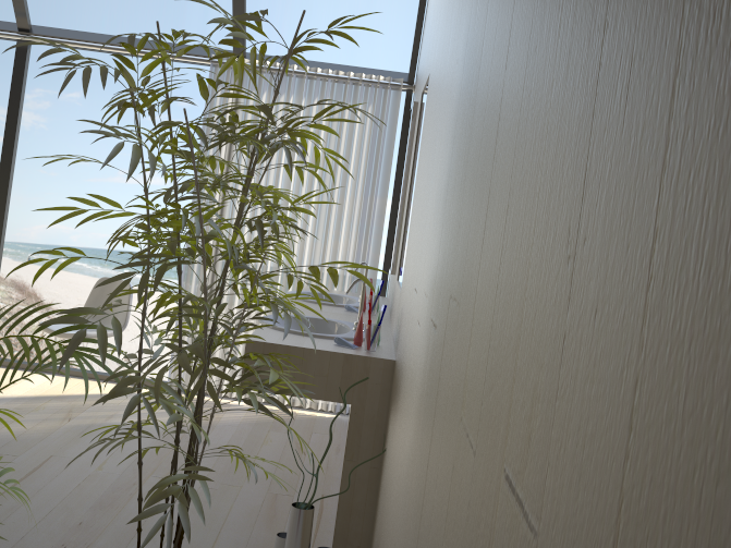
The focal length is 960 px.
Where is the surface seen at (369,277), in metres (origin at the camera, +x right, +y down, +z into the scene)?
(0.03, 0.02, 5.93)

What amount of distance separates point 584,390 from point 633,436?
0.11m

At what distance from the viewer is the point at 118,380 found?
2.31 metres

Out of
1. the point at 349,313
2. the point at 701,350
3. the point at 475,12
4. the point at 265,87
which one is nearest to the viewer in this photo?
the point at 701,350

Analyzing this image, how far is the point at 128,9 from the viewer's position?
1574 centimetres

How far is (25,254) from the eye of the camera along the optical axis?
15682 millimetres

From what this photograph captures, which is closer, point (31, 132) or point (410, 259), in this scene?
point (410, 259)

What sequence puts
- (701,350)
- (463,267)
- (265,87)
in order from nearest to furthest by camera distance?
(701,350) → (463,267) → (265,87)

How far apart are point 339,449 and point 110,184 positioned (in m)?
11.8

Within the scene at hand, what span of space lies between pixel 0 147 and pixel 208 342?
1426 centimetres

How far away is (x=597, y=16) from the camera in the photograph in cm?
68

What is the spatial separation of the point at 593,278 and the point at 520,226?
326 millimetres

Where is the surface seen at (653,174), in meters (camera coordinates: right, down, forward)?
(0.15, -0.05, 0.49)

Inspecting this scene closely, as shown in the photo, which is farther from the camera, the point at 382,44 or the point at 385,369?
the point at 382,44

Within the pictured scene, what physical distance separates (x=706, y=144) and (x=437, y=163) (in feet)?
6.60

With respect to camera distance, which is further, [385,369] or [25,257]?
[25,257]

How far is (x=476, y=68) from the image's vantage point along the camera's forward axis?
162 cm

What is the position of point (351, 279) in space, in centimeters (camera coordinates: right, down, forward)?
(-9, 3, 589)

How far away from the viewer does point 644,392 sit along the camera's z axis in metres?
0.47

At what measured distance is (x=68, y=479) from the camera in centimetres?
409

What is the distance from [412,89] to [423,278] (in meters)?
3.61

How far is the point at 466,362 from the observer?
1.22m

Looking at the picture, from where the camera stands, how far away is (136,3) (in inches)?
621
